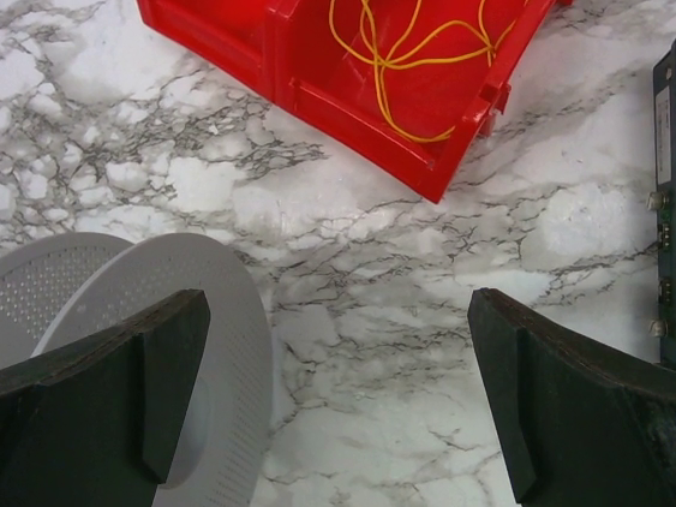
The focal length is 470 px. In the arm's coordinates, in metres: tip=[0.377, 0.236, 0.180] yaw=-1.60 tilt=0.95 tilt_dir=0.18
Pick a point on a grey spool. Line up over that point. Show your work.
Grey spool: at (207, 490)
Where the gripper would land: (417, 282)
Gap right in the picture ≈ -0.105 m
Gap up in the picture ≈ -0.111 m
Picture right, in the arm's axes = (cos(yaw), sin(yaw)) = (cos(-1.60), sin(-1.60)) = (-0.029, -1.000)
Picture up, in the arm's axes = (-sin(yaw), cos(yaw)) = (1.000, -0.029)
Move = gap right × picture right + gap up × picture up = -0.105 × (-0.029, -1.000) + (-0.111) × (1.000, -0.029) = (-0.108, 0.108) m
Target = tip + move = (0.377, 0.236) + (-0.108, 0.108) = (0.269, 0.344) m
Distance to move = √((-0.108)² + 0.108²) = 0.153 m
Already lined up (within 0.02 m)? 0.153 ≥ 0.02, so no
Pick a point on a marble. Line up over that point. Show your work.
Marble: at (106, 130)
Where the gripper would land: (417, 282)
Gap right in the picture ≈ -0.245 m
Gap up in the picture ≈ 0.121 m
Picture right, in the arm's axes = (cos(yaw), sin(yaw)) = (cos(-1.60), sin(-1.60)) = (-0.029, -1.000)
Picture up, in the arm's axes = (-sin(yaw), cos(yaw)) = (1.000, -0.029)
Move = gap right × picture right + gap up × picture up = -0.245 × (-0.029, -1.000) + 0.121 × (1.000, -0.029) = (0.128, 0.241) m
Target = tip + move = (0.377, 0.236) + (0.128, 0.241) = (0.505, 0.477) m
Distance to move = √(0.128² + 0.241²) = 0.273 m
Already lined up (within 0.02 m)? 0.273 ≥ 0.02, so no
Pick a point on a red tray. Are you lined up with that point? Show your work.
Red tray: at (247, 9)
Where the gripper would land: (417, 282)
Gap right in the picture ≈ -0.116 m
Gap up in the picture ≈ 0.195 m
Picture right, in the arm's axes = (cos(yaw), sin(yaw)) = (cos(-1.60), sin(-1.60)) = (-0.029, -1.000)
Picture up, in the arm's axes = (-sin(yaw), cos(yaw)) = (1.000, -0.029)
Move = gap right × picture right + gap up × picture up = -0.116 × (-0.029, -1.000) + 0.195 × (1.000, -0.029) = (0.198, 0.110) m
Target = tip + move = (0.377, 0.236) + (0.198, 0.110) = (0.575, 0.346) m
Distance to move = √(0.198² + 0.110²) = 0.227 m
Lined up (within 0.02 m)? 0.227 ≥ 0.02, so no
